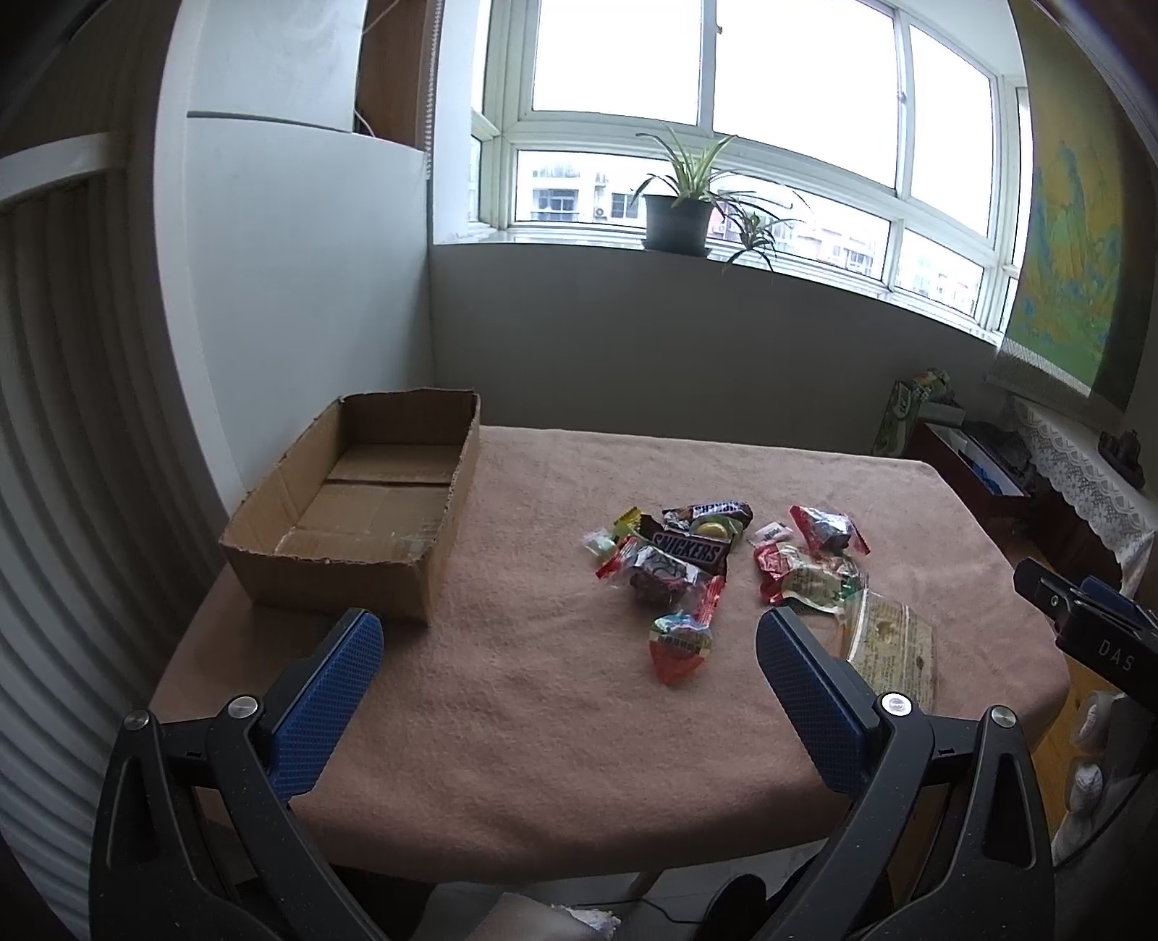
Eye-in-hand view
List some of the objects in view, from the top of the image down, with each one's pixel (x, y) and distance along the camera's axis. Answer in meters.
potted green plant: [678, 222]; 0.748 m
cardboard box: [363, 509]; 0.378 m
snickers candy bar: [740, 511]; 0.383 m
red snack package: [822, 531]; 0.345 m
snickers candy bar: [708, 554]; 0.331 m
red snack package: [825, 583]; 0.316 m
red snack package: [679, 644]; 0.263 m
clear plastic wrapped cracker: [892, 648]; 0.224 m

